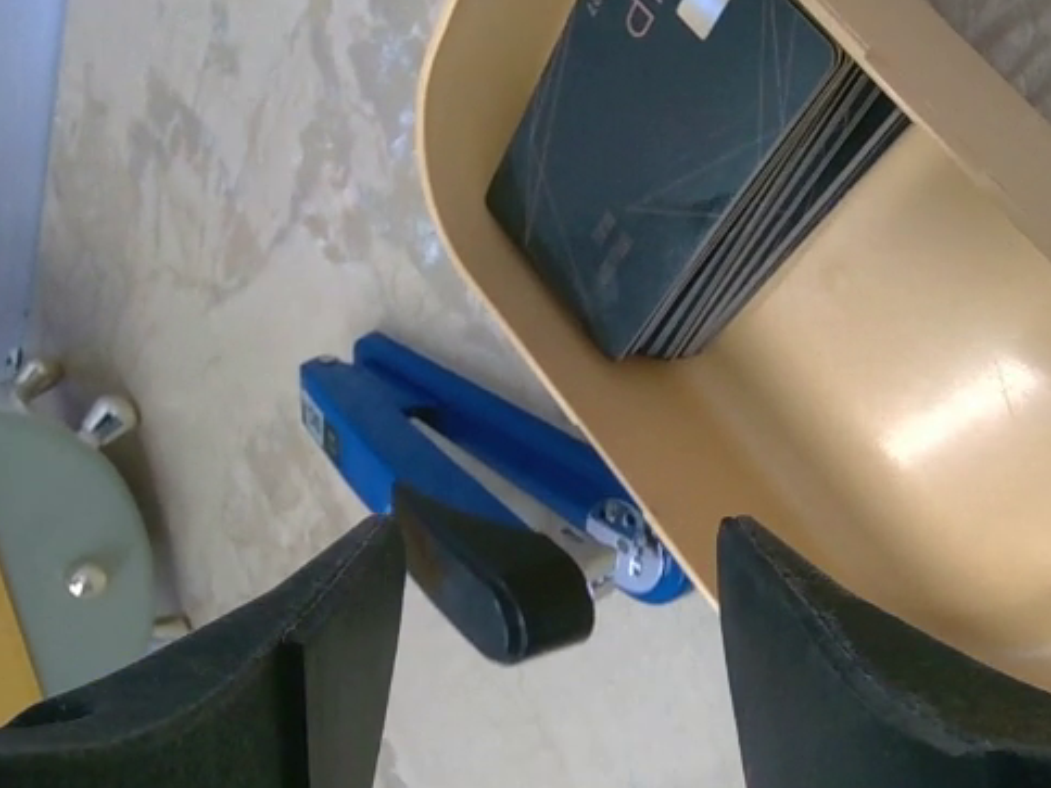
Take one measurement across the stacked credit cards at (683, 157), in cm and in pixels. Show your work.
Actual size ≈ 6.5 cm
Opposite edges: (559, 42), (788, 254)
Apparent size = √((788 − 559)² + (254 − 42)²) = 312 px
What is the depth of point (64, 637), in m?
0.530
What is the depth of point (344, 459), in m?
0.296
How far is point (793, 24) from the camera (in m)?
0.158
